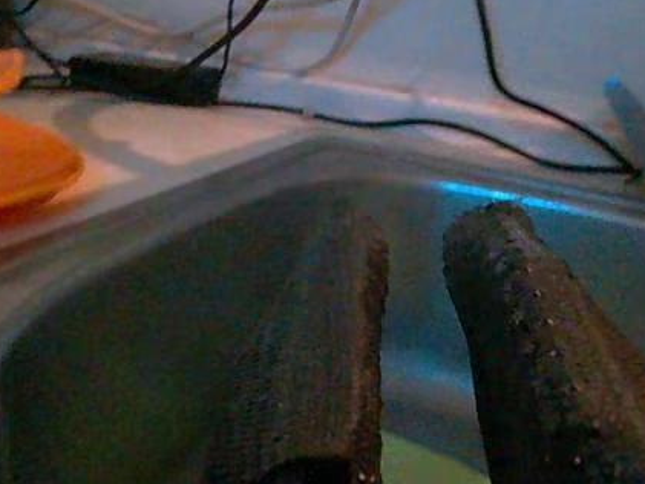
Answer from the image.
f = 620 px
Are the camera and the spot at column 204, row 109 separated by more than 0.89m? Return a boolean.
false

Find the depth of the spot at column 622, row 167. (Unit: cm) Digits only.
44.5

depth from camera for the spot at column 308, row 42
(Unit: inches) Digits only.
21.6

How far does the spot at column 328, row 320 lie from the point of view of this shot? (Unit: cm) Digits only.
6.9

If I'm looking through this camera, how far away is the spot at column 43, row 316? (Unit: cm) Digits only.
24.6

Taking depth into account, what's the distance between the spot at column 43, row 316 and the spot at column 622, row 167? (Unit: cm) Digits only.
39.7

